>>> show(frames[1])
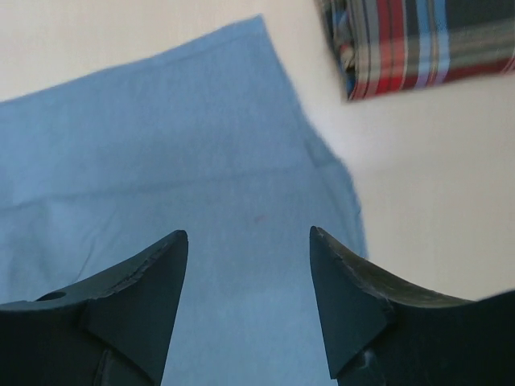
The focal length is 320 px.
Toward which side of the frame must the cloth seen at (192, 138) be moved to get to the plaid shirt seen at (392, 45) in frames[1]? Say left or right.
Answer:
right
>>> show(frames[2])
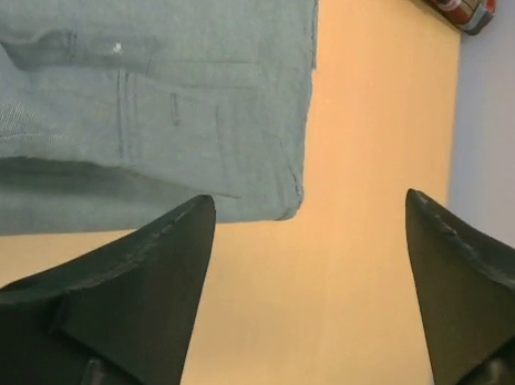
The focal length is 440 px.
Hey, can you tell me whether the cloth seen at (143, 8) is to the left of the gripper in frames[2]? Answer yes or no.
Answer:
yes
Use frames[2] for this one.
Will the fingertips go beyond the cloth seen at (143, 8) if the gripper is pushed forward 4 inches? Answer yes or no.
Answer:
no
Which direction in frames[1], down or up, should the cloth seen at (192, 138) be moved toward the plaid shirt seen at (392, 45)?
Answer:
up
